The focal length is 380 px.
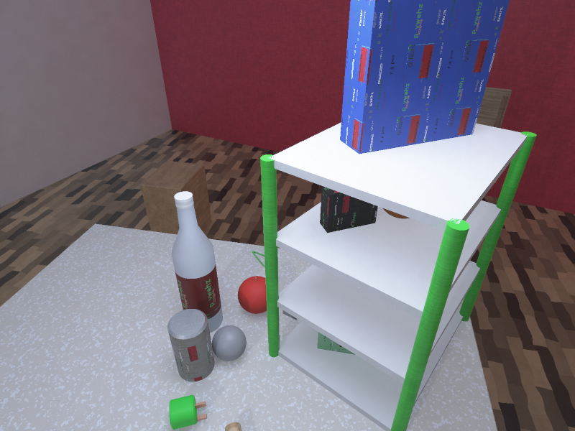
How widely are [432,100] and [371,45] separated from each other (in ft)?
0.428

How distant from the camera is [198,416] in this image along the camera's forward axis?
2.034 ft

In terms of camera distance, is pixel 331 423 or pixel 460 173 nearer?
pixel 460 173

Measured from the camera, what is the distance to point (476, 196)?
42.8 centimetres

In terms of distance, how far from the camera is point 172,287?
887 millimetres

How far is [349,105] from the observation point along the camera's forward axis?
52.2cm

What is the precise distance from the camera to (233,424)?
23.44 inches

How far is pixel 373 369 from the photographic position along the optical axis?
69.1 centimetres

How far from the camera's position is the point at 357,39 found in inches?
18.62

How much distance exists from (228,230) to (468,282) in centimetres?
183.3

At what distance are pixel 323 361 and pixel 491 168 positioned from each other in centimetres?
43.9

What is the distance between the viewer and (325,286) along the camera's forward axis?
68.2cm

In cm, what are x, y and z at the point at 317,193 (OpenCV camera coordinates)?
(21.7, -15.9, 278.3)

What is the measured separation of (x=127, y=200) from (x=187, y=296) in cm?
220.9

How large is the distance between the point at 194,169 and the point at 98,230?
1148mm

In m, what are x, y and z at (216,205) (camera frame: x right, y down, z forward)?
(-0.490, -0.072, 2.649)

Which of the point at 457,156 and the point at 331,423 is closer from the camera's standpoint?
the point at 457,156

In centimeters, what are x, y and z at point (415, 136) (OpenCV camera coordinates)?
(18.2, -11.3, 54.6)

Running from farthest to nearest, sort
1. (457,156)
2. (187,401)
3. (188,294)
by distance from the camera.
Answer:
(188,294) > (187,401) > (457,156)

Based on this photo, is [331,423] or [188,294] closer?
[331,423]

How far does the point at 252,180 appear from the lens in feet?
9.692

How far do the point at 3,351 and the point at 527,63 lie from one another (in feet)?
9.043

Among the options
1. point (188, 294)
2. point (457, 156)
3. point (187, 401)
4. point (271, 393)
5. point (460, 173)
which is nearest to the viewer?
point (460, 173)
